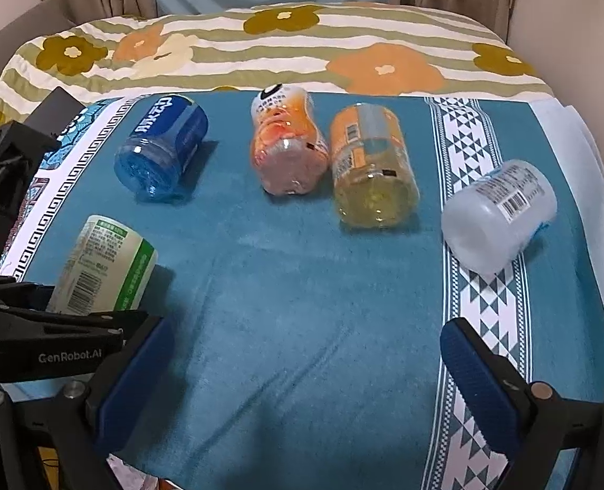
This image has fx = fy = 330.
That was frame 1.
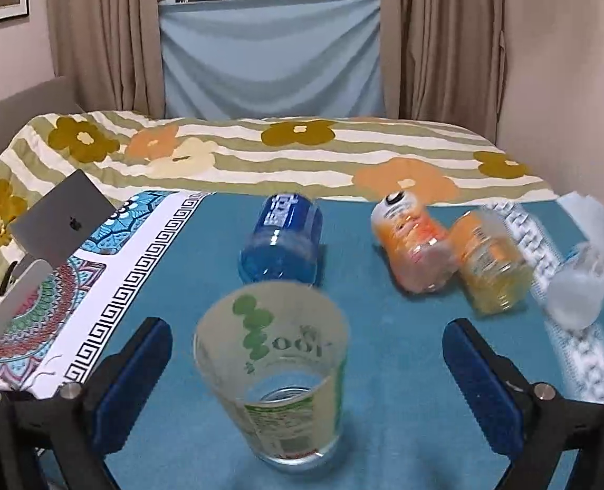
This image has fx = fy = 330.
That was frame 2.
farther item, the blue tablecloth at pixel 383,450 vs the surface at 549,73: the surface at 549,73
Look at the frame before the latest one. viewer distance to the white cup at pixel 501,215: 0.167 meters
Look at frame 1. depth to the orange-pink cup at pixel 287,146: 0.219 meters
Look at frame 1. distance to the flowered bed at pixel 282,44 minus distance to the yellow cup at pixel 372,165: 0.592 meters
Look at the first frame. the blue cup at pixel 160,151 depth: 0.239 meters
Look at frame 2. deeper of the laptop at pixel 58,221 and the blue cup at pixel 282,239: the laptop
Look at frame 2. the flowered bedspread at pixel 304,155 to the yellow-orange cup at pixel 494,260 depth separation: 0.733 meters
